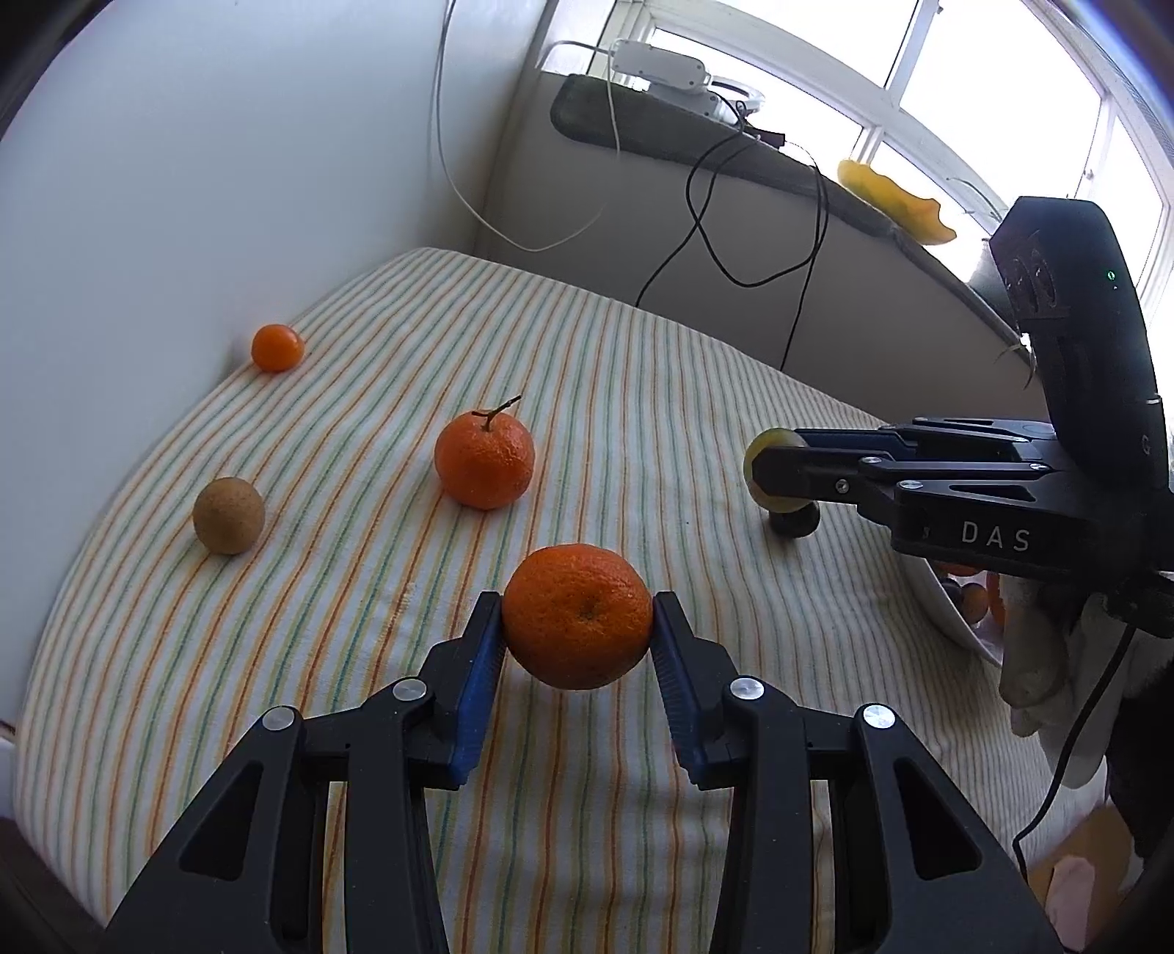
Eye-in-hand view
Width-wise, the orange near (577,610) comes in at 37 millimetres.
The orange near (577,610) lies at roughly 103 millimetres from the camera.
